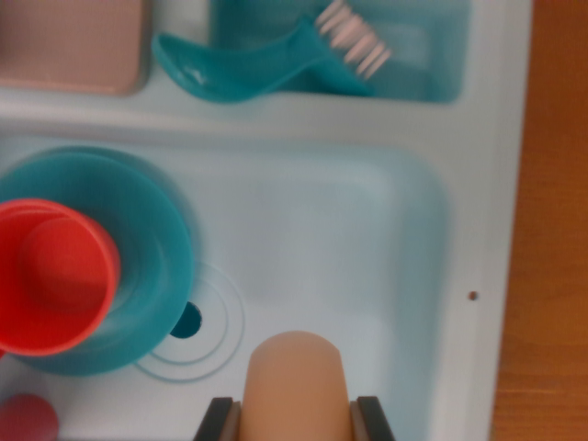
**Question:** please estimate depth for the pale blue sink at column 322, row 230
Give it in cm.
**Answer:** approx. 26 cm

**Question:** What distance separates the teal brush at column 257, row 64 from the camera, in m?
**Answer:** approx. 0.20 m

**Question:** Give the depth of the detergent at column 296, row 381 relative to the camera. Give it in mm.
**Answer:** approx. 143 mm

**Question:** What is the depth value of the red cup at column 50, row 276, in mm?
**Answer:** approx. 251 mm

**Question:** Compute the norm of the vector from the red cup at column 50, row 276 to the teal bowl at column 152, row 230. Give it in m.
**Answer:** approx. 0.05 m

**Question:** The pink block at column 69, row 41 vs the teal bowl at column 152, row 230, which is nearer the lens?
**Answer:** the pink block

